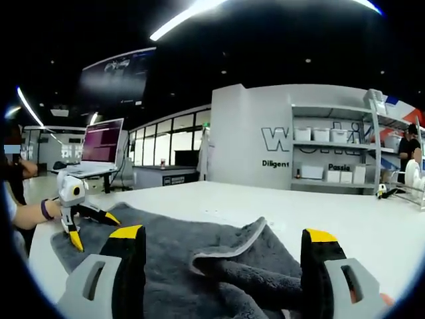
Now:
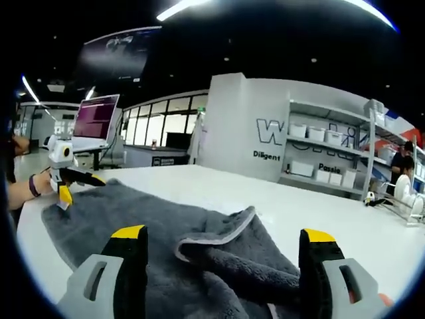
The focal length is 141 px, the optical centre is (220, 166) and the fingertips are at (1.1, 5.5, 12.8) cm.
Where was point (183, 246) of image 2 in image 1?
[196, 260]
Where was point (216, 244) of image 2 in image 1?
[228, 256]
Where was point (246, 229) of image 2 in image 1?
[258, 240]
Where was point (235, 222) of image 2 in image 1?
[246, 235]
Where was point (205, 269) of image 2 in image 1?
[220, 280]
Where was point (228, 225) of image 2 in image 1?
[239, 238]
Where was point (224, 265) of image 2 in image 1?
[237, 276]
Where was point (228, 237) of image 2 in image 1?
[240, 249]
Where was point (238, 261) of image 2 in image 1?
[251, 271]
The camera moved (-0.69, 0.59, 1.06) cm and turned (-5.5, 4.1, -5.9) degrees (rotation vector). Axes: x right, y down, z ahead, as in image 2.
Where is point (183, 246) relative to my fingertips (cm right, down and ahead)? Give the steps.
Match in image 1: (196, 260)
Lens distortion: too large to triangulate
Depth by eye ≈ 15.6 cm
Right of the camera ≈ -4.8 cm
Down from the camera ≈ 10.3 cm
From the fingertips = (right, down, depth) − fingertips = (-4.8, 10.3, 15.6) − (1.1, 5.5, 12.8) = (-5.9, 4.8, 2.8) cm
Would closing now pinch that exact spot? no
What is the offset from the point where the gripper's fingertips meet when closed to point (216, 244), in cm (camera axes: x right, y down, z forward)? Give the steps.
Match in image 1: (228, 256)
Lens distortion: too large to triangulate
Depth by eye ≈ 16.4 cm
Right of the camera ≈ -0.6 cm
Down from the camera ≈ 10.1 cm
From the fingertips = (right, down, depth) − fingertips = (-0.6, 10.1, 16.4) − (1.1, 5.5, 12.8) = (-1.7, 4.6, 3.6) cm
Would closing now pinch that exact spot? no
